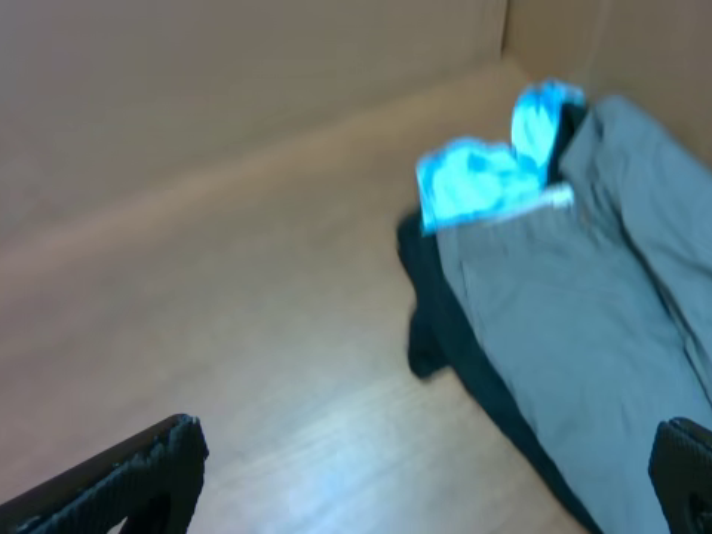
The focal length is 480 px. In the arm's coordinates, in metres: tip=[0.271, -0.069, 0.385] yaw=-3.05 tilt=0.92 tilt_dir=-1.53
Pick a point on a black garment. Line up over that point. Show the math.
Black garment: at (432, 318)
Where the gripper would land: (395, 503)
Gap right in the picture ≈ 0.032 m
Gap up in the picture ≈ 0.180 m
Picture right, in the arm's axes = (cos(yaw), sin(yaw)) = (cos(-3.05), sin(-3.05)) = (-0.996, -0.091)
Picture up, in the arm's axes = (-sin(yaw), cos(yaw)) = (0.091, -0.996)
Move = gap right · picture right + gap up · picture up = 0.032 · (-0.996, -0.091) + 0.180 · (0.091, -0.996) = (-0.015, -0.182) m
New position = tip + move = (0.271, -0.069) + (-0.015, -0.182) = (0.256, -0.251) m
Distance to move = √((-0.015)² + (-0.182)²) = 0.183 m
Already lined up (within 0.02 m)? 0.183 ≥ 0.02, so no
